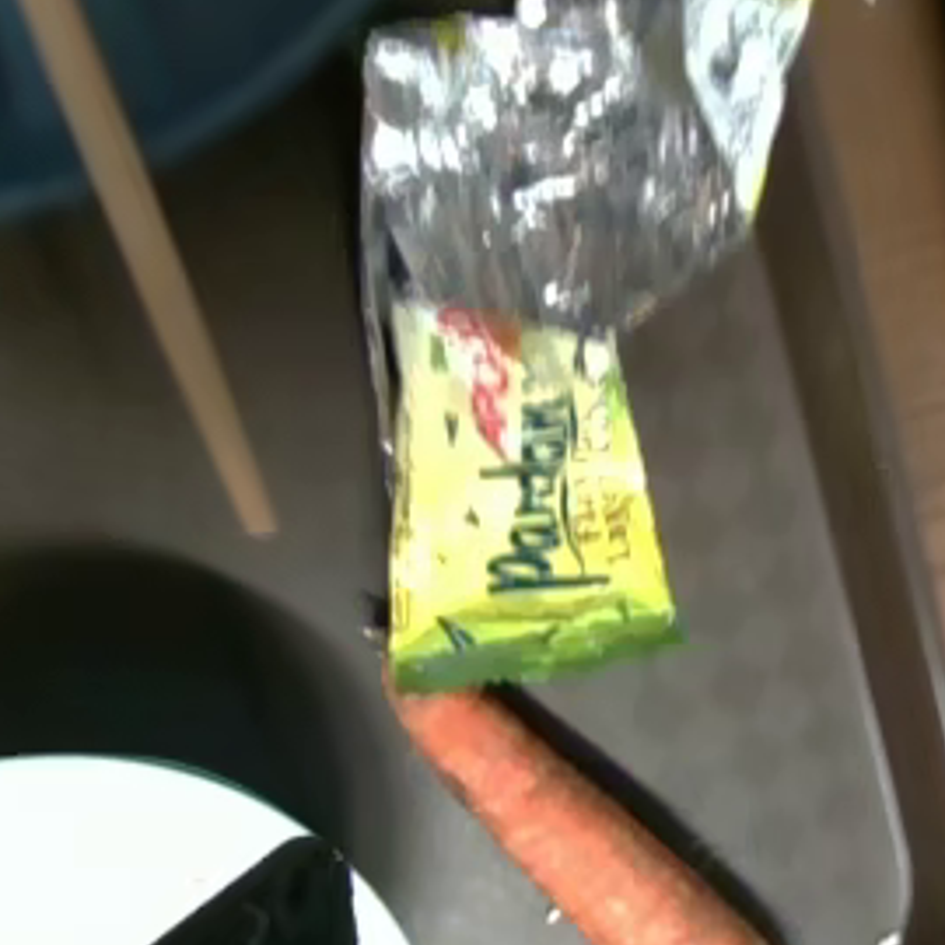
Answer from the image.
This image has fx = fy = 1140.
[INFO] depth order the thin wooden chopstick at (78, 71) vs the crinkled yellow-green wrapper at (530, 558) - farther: The crinkled yellow-green wrapper
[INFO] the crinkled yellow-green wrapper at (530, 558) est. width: 5.1 cm
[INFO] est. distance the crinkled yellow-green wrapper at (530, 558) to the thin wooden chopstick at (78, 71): 11.1 cm
